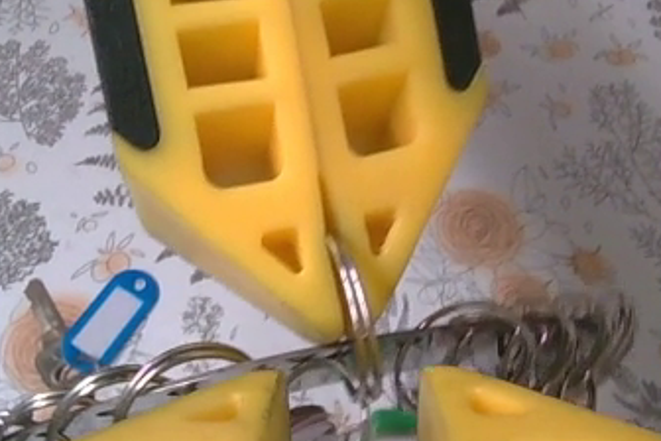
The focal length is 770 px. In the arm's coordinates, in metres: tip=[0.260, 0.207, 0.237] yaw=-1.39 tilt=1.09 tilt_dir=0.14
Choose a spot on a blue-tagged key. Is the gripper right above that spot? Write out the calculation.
Blue-tagged key: pixel (105, 317)
Where the gripper would land: below the image
Gap right in the image ≈ -0.086 m
Gap up in the image ≈ 0.100 m
Image right, in the arm's axes = (cos(yaw), sin(yaw)) = (cos(-1.39), sin(-1.39)) = (0.180, -0.984)
Image up, in the arm's axes = (-sin(yaw), cos(yaw)) = (0.984, 0.180)
Move = gap right × image right + gap up × image up = -0.086 × (0.180, -0.984) + 0.100 × (0.984, 0.180) = (0.083, 0.103) m
Target = tip + move = (0.260, 0.207) + (0.083, 0.103) = (0.343, 0.310) m
Distance to move = √(0.083² + 0.103²) = 0.132 m
Lined up (within 0.02 m)? 0.132 ≥ 0.02, so no
